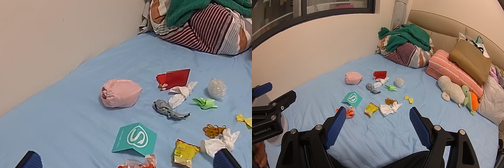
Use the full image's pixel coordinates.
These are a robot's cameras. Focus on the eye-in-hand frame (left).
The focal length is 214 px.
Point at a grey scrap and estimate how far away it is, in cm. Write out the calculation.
Location: (169, 109)
Endpoints: (153, 102), (184, 119)
Span in the image = sqrt((184 - 153)^2 + (119 - 102)^2) = 35 px
Physical span ≈ 10.6 cm
Distance = focal length * physical span / span in the image = 214 * 10.6 / 35 = 64.8 cm
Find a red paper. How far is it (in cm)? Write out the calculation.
Location: (173, 78)
Endpoints: (157, 83), (188, 76)
Span in the image = sqrt((188 - 157)^2 + (83 - 76)^2) = 32 px
Physical span ≈ 11.4 cm
Distance = focal length * physical span / span in the image = 214 * 11.4 / 32 = 76.2 cm
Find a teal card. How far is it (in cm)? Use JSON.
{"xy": [135, 139], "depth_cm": 52.8}
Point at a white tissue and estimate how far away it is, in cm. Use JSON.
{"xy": [220, 141], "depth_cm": 50.5}
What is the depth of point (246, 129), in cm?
56.3
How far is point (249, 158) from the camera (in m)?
0.486
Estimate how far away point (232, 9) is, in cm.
84.9
